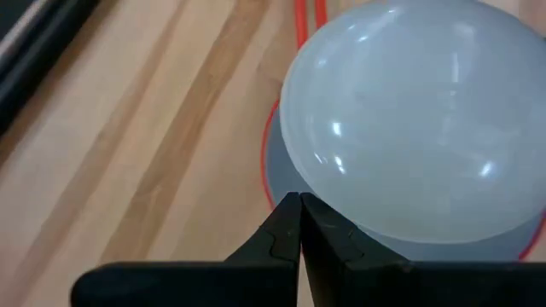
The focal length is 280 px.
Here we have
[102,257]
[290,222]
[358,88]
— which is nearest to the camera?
[290,222]

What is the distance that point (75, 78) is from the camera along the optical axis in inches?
8.86

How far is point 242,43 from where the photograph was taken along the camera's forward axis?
263 mm

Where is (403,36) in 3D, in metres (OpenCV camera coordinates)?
(0.052, -0.049, 0.111)

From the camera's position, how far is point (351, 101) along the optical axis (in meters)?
0.111

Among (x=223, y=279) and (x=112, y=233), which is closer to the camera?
(x=223, y=279)

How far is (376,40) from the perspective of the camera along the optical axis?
11.3 cm

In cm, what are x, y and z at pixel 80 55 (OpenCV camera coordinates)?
(-16.4, -8.5, 23.0)

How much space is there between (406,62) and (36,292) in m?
0.266

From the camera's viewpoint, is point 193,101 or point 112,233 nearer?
point 112,233

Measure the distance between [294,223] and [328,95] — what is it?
5.9 cm

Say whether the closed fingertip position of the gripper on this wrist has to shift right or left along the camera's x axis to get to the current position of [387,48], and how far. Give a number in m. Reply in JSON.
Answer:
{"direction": "right", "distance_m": 0.036}

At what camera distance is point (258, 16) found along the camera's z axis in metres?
0.274

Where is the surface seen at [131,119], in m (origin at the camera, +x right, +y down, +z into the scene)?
(-0.119, -0.030, 0.227)

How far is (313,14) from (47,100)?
0.836ft

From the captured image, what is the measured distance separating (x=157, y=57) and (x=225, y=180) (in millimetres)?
125

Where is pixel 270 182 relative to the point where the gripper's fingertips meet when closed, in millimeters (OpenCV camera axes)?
(-15, 3, 129)

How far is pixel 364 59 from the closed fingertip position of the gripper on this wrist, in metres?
0.065

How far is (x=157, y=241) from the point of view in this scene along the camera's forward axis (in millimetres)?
211

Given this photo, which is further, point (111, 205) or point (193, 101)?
point (193, 101)

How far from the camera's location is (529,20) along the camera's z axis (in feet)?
1.165

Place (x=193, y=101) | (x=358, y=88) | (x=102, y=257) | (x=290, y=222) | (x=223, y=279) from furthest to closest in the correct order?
1. (x=193, y=101)
2. (x=102, y=257)
3. (x=358, y=88)
4. (x=290, y=222)
5. (x=223, y=279)

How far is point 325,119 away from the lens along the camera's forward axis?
0.364ft

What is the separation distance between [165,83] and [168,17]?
0.067 meters

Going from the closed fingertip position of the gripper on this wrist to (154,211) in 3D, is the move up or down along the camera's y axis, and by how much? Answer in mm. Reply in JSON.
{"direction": "down", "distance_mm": 24}

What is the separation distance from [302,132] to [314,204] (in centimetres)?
3.1

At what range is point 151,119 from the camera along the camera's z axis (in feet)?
0.755
